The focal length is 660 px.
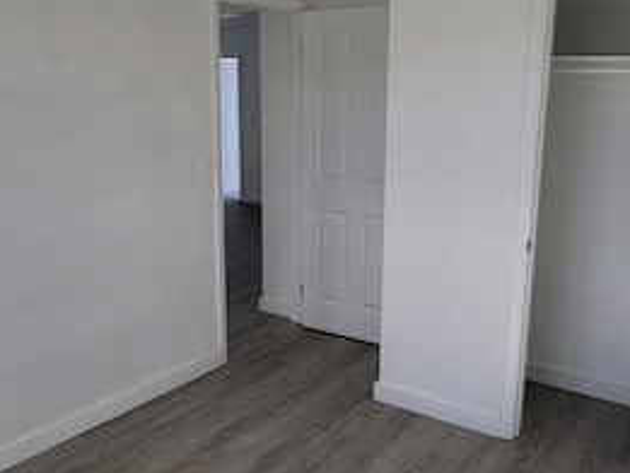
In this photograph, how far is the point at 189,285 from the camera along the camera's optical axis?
3360mm

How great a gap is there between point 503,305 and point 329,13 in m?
1.91

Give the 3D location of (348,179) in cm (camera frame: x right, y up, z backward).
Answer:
(20, 33, -385)

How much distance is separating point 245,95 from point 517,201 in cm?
599

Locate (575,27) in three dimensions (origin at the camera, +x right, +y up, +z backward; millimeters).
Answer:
(1302, 1041, -3253)

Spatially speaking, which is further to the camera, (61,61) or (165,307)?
(165,307)

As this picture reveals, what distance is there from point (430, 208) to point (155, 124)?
1319 millimetres

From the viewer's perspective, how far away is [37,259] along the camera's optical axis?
8.70 feet

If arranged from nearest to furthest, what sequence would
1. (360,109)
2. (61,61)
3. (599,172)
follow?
(61,61) → (599,172) → (360,109)

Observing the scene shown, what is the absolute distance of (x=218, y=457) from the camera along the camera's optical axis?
274 centimetres

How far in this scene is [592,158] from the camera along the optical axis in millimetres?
3118

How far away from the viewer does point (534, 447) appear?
9.26 feet

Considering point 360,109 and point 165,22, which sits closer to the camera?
point 165,22

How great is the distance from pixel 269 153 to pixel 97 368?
5.98 feet

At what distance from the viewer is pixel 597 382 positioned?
3.28m

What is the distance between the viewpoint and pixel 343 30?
365 cm

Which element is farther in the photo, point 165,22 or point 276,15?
point 276,15

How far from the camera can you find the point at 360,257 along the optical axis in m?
3.92

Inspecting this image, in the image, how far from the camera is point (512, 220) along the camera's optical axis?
8.87ft

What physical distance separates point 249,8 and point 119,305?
180cm

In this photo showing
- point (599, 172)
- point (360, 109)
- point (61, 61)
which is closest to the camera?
point (61, 61)

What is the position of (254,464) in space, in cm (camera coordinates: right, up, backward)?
(-25, -93, -269)

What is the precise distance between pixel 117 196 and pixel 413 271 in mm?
1383
